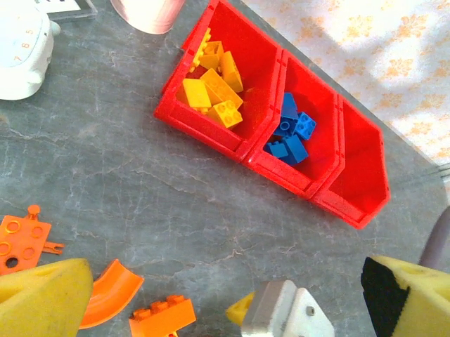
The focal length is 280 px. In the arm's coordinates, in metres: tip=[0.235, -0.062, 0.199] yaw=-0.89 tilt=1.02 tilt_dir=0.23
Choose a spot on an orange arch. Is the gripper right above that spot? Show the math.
Orange arch: pixel (112, 288)
Where the gripper would land: (104, 283)
Offset right in the picture ≈ 0.007 m
Offset up in the picture ≈ -0.003 m
Picture right, in the arm's axes = (cos(yaw), sin(yaw)) = (cos(-0.89), sin(-0.89)) = (0.629, -0.777)
Picture up, in the arm's axes = (-sin(yaw), cos(yaw)) = (0.777, 0.629)
Move = offset right · picture right + offset up · picture up = 0.007 · (0.629, -0.777) + (-0.003) · (0.777, 0.629) = (0.002, -0.007) m
Target = tip + move = (0.235, -0.062) + (0.002, -0.007) = (0.237, -0.069) m
Distance to move = √(0.002² + (-0.007)²) = 0.007 m
Lined up (within 0.02 m)? 0.007 < 0.02, so yes
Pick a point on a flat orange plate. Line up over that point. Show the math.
Flat orange plate: pixel (21, 242)
Where the gripper would land: (104, 283)
Offset right in the picture ≈ -0.065 m
Offset up in the picture ≈ 0.028 m
Picture right, in the arm's axes = (cos(yaw), sin(yaw)) = (cos(-0.89), sin(-0.89)) = (0.629, -0.777)
Picture up, in the arm's axes = (-sin(yaw), cos(yaw)) = (0.777, 0.629)
Move = offset right · picture right + offset up · picture up = -0.065 · (0.629, -0.777) + 0.028 · (0.777, 0.629) = (-0.019, 0.068) m
Target = tip + move = (0.235, -0.062) + (-0.019, 0.068) = (0.216, 0.006) m
Distance to move = √((-0.019)² + 0.068²) = 0.071 m
Lined up to begin with (within 0.02 m)? 0.071 ≥ 0.02, so no
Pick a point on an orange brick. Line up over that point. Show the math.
Orange brick: pixel (162, 317)
Where the gripper would land: (104, 283)
Offset right in the picture ≈ 0.047 m
Offset up in the picture ≈ -0.026 m
Picture right, in the arm's axes = (cos(yaw), sin(yaw)) = (cos(-0.89), sin(-0.89)) = (0.629, -0.777)
Picture up, in the arm's axes = (-sin(yaw), cos(yaw)) = (0.777, 0.629)
Move = offset right · picture right + offset up · picture up = 0.047 · (0.629, -0.777) + (-0.026) · (0.777, 0.629) = (0.009, -0.053) m
Target = tip + move = (0.235, -0.062) + (0.009, -0.053) = (0.244, -0.115) m
Distance to move = √(0.009² + (-0.053)²) = 0.054 m
Lined up to begin with (within 0.02 m)? 0.054 ≥ 0.02, so no
